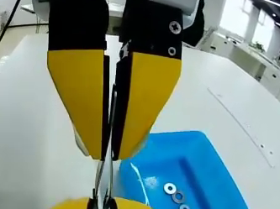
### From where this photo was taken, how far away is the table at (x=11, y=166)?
approximately 16.7 cm

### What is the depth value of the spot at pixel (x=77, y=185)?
approximately 18.0 cm

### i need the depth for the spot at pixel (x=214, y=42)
approximately 331.1 cm

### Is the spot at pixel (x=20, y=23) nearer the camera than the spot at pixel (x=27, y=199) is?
no

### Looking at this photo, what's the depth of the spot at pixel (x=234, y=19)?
approximately 424.6 cm

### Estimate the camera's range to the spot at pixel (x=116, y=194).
approximately 18.4 cm

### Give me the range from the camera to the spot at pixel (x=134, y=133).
approximately 7.4 cm

